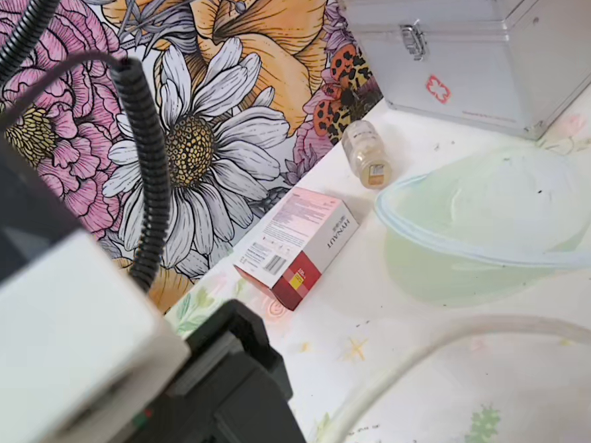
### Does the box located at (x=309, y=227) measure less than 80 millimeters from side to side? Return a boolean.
false

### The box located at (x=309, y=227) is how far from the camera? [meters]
0.524

